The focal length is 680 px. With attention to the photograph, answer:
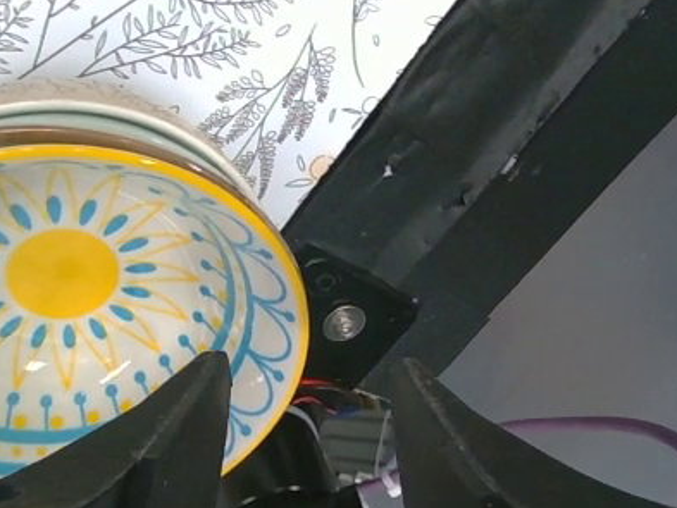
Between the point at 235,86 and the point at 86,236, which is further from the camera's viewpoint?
the point at 235,86

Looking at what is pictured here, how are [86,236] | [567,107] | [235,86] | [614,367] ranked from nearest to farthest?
[86,236] → [235,86] → [567,107] → [614,367]

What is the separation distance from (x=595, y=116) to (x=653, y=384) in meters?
0.22

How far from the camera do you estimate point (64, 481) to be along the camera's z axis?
0.08 m

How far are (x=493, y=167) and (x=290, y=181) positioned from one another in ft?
0.29

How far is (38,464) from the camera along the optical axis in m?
0.08

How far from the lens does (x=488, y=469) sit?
8.3 cm

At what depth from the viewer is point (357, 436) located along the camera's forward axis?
0.36 meters

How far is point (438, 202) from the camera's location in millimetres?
289

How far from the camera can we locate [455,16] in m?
0.24

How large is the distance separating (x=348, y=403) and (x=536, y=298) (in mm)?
108

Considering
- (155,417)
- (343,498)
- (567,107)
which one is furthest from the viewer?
(567,107)

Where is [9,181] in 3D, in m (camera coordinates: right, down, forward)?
(-0.083, -0.018, 0.168)

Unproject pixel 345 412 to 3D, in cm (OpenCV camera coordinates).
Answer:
(0.3, 8.1, 34.4)

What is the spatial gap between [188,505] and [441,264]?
0.22 m

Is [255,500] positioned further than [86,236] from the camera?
Yes

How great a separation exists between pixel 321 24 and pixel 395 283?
0.12 m

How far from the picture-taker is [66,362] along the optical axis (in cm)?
19.9

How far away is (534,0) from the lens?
0.25 m

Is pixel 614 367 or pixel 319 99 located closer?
pixel 319 99

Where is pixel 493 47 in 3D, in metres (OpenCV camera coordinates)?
(0.057, -0.076, 0.256)

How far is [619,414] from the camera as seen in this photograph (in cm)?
43.2

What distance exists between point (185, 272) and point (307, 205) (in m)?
0.08
